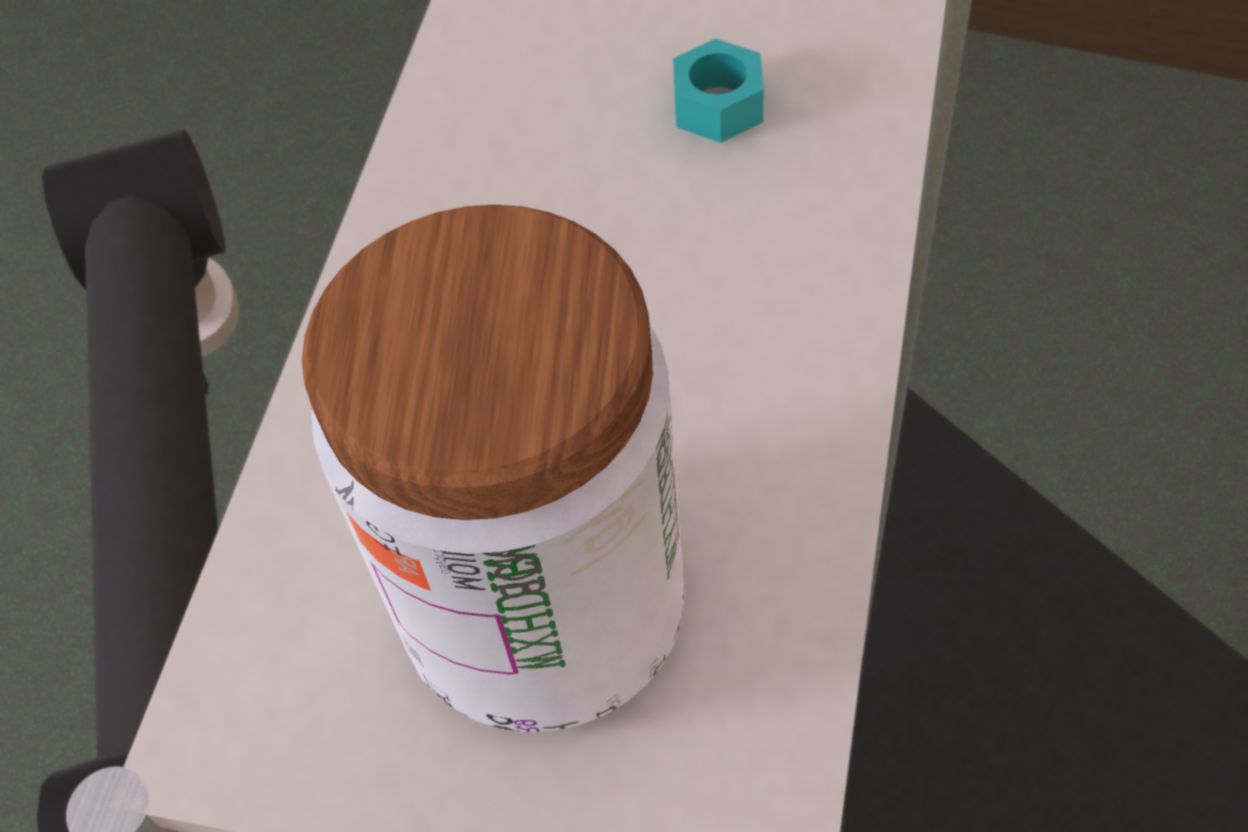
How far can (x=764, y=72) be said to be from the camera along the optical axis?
0.44 m

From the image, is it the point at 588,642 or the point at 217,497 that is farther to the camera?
the point at 217,497

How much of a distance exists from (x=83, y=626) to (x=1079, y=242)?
159.4cm

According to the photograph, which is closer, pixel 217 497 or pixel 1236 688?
pixel 1236 688

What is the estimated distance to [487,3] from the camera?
46.9cm

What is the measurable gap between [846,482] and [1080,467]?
1815mm

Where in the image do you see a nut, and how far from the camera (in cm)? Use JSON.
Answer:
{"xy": [718, 72], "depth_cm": 43.6}

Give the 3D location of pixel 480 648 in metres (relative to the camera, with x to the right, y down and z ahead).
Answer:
(-0.028, 0.046, 0.291)

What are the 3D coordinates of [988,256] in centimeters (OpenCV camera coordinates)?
(57.0, -24.9, 229.6)

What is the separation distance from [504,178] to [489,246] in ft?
0.54

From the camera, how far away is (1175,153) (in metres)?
2.39

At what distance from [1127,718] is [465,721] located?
2.628 feet

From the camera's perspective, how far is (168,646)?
2.035 ft

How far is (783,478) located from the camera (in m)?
0.36

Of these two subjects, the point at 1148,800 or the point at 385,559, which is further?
the point at 1148,800

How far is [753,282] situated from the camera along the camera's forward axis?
400mm

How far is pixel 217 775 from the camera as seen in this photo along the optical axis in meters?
0.33

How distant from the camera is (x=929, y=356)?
220.0 centimetres
